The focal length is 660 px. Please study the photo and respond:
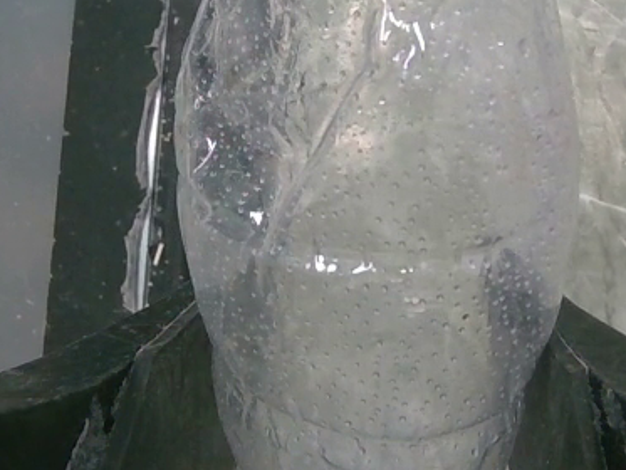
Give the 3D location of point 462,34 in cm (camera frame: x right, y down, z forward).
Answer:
(1.6, -2.1, 6.8)

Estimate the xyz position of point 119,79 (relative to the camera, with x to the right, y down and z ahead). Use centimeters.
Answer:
(-10.2, -8.3, 36.1)

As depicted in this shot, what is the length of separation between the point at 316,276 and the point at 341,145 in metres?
0.01

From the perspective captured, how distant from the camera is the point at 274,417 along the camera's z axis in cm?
8.5

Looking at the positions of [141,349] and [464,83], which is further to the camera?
[141,349]

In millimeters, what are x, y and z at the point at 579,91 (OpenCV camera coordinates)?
(129, -69, 302)

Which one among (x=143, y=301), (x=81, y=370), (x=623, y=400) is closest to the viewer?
(x=623, y=400)

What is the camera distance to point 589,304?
29.5 centimetres

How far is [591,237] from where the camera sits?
0.972 feet

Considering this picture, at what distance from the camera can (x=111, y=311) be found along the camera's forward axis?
0.35 m

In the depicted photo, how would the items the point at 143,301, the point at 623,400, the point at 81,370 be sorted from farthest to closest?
the point at 143,301, the point at 81,370, the point at 623,400

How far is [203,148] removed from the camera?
0.268 feet

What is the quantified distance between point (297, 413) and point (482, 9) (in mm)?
53

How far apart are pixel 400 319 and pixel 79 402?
0.04 metres

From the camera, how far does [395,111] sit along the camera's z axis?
6.9 cm

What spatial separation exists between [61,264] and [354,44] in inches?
12.72

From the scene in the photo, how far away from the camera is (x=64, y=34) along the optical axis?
14.71 inches

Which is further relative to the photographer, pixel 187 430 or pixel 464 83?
pixel 187 430

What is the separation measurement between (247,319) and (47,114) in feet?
1.08

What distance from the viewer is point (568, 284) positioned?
29.8cm

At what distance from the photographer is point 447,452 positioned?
8.5 centimetres

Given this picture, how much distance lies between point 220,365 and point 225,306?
0.048 feet

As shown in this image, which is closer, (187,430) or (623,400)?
(623,400)
